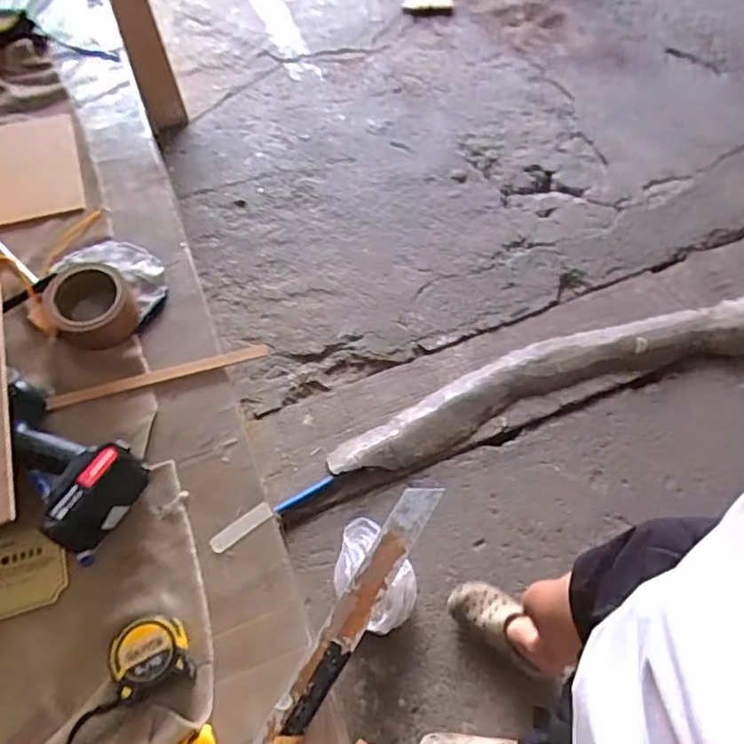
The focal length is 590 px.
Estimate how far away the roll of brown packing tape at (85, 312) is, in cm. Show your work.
Edge pixels: (45, 307), (138, 307)
Real size ~ 11.4 cm
Apparent size = 138 - 45 = 93 px
Depth = focal length * real size / apparent size = 590 * 11.4 / 93 = 72.3 cm
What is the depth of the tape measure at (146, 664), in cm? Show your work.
Edge pixels: (108, 668), (189, 642)
Real size ~ 8.0 cm
Apparent size = sqrt((189 - 108)**2 + (668 - 642)**2) = 85 px
Depth = focal length * real size / apparent size = 590 * 8.0 / 85 = 55.5 cm
